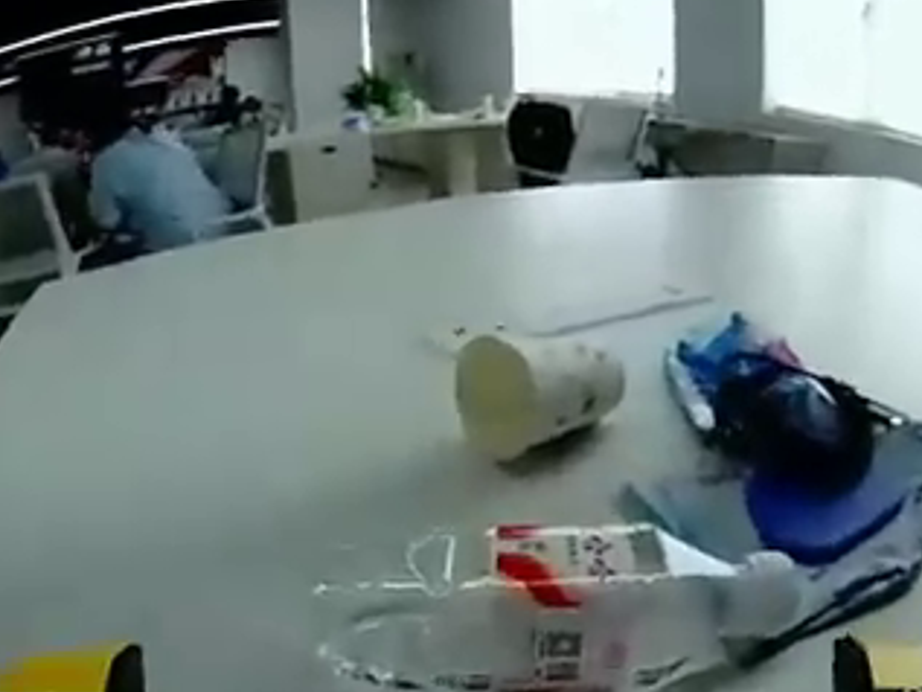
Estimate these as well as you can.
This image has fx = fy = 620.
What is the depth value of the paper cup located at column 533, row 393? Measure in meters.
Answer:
0.31 m
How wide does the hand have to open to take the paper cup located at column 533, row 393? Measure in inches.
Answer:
2 in
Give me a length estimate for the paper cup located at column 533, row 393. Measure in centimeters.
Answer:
9 cm
